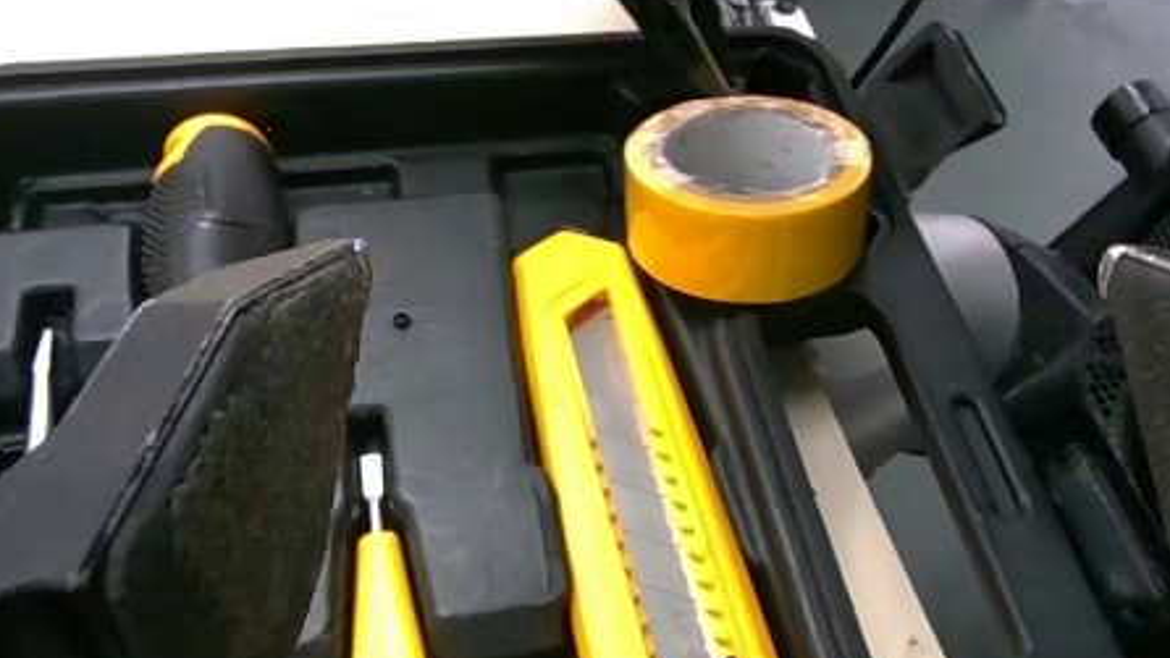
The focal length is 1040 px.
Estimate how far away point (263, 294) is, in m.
0.08
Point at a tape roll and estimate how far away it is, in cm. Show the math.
Location: (748, 184)
Edges: (628, 200), (867, 200)
Size in pixels = 867 - 628 = 239 px
Real size ≈ 4.8 cm
Depth = focal length · real size / size in pixels = 1040 · 4.8 / 239 = 20.9 cm
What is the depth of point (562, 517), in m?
0.18
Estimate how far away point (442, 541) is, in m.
0.17
